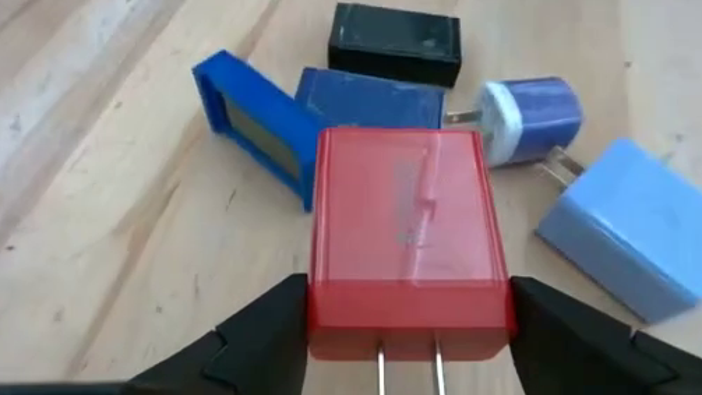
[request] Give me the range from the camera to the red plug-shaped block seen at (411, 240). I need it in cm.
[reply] Depth: 10.1 cm.
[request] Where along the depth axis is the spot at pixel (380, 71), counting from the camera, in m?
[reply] It's roughly 0.214 m from the lens.
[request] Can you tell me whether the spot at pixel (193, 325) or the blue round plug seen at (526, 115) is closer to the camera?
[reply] Closer: the spot at pixel (193, 325)
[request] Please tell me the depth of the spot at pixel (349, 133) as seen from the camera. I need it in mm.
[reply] Looks like 120 mm.
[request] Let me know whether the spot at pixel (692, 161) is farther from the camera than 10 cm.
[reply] Yes.
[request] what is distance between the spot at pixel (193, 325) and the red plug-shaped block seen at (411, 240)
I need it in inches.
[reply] Around 3.5 in, point to point.
